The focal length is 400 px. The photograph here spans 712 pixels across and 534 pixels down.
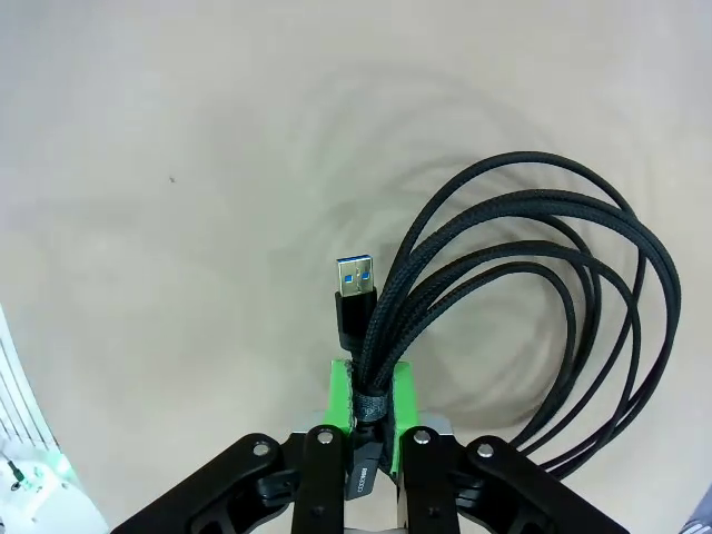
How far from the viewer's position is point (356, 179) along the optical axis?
163 millimetres

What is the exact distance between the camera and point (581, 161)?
16.1cm

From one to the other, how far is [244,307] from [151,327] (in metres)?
0.05

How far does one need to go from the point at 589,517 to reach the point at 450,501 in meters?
0.03

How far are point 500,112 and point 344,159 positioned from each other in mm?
70

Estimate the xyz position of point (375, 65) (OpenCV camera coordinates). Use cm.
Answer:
(0.8, -8.6, 14.9)

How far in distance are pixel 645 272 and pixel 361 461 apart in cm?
17.6

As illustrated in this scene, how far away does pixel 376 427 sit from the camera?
13.4 cm

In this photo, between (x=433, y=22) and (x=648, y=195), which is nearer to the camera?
(x=433, y=22)

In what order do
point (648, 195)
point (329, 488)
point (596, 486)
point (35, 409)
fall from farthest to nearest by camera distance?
point (35, 409)
point (596, 486)
point (648, 195)
point (329, 488)

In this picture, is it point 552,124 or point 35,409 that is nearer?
point 552,124

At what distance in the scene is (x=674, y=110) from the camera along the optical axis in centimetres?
15.1

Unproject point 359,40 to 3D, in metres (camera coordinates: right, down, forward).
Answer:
(0.001, -0.096, 0.145)

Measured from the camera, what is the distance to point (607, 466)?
225mm

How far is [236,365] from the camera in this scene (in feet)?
0.62

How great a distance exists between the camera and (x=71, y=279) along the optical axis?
0.17 metres

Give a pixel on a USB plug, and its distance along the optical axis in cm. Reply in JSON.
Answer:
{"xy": [354, 282], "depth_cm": 12.8}

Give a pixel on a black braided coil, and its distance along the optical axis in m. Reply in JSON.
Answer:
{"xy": [534, 279], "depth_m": 0.179}

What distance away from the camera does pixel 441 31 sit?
5.67 inches
